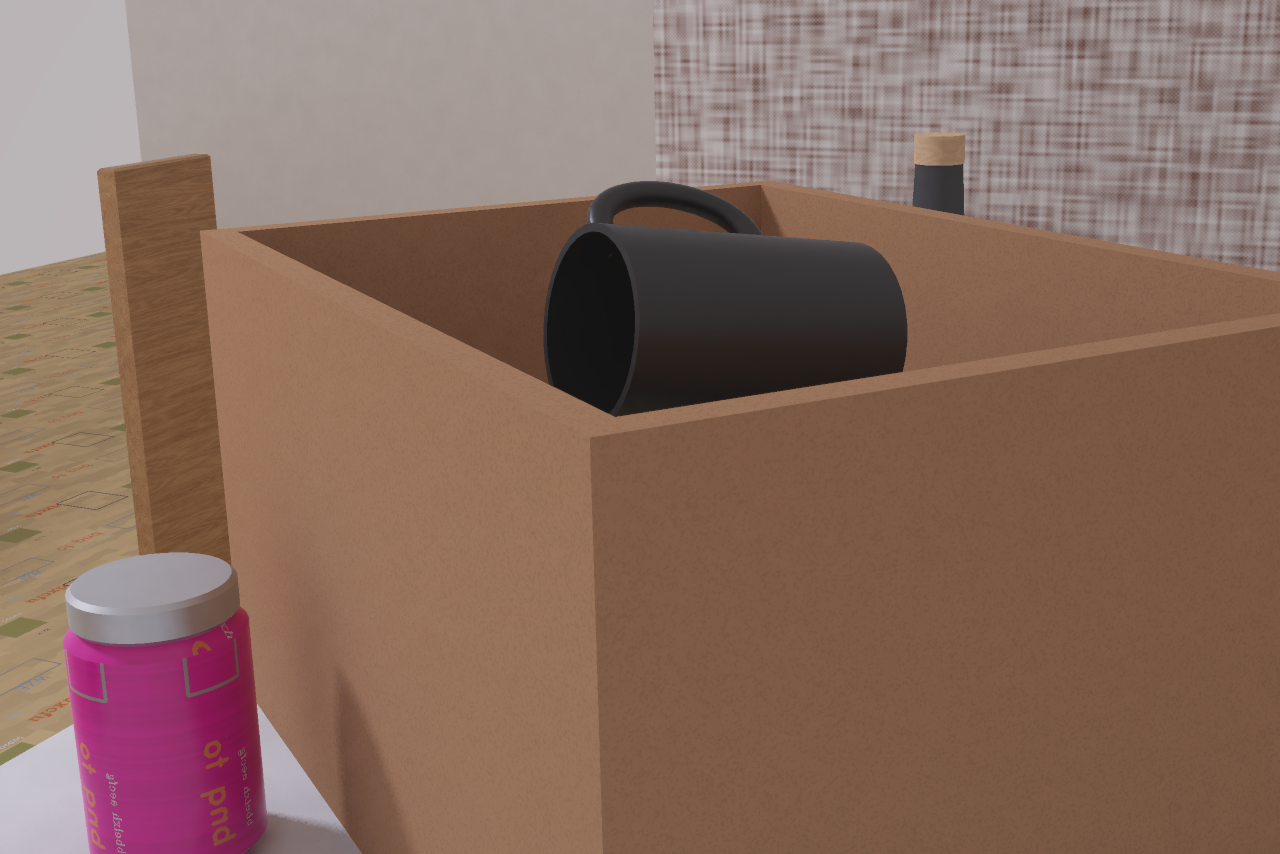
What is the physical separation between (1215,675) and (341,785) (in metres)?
0.33

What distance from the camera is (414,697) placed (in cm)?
53.7

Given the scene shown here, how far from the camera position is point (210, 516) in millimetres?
2766

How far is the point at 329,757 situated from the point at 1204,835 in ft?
1.09

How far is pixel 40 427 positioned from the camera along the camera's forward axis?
4039mm

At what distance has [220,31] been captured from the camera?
5486mm

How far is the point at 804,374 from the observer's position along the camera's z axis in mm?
571

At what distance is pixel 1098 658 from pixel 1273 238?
0.74m

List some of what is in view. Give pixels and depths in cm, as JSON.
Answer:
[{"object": "mug", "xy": [711, 308], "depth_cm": 54.9}]

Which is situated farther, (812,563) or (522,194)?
(522,194)

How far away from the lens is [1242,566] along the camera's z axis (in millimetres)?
501

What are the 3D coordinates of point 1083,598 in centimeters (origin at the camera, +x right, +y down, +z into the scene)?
(12.9, 5.0, 47.2)

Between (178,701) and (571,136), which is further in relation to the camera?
(571,136)

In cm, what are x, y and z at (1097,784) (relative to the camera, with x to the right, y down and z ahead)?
(13.9, 10.9, 49.3)

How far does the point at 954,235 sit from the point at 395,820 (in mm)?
341

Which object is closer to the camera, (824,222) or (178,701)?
(178,701)

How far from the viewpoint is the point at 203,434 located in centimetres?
273.0

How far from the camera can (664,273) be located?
21.44 inches
